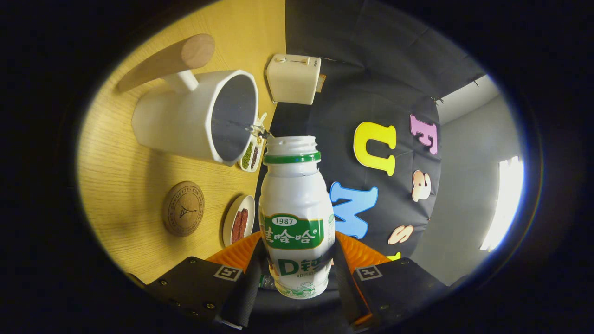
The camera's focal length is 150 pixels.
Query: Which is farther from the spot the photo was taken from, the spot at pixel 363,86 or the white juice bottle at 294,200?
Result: The spot at pixel 363,86 is further away.
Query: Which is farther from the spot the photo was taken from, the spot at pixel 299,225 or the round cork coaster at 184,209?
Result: The round cork coaster at 184,209 is further away.
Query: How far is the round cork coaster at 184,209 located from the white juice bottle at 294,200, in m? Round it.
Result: Roughly 0.21 meters in a straight line.
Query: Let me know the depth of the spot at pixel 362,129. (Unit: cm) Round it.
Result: Depth: 85 centimeters.
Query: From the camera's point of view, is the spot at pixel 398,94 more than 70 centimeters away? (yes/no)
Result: yes
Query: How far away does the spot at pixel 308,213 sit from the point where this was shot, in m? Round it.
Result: It's roughly 0.09 meters from the lens.
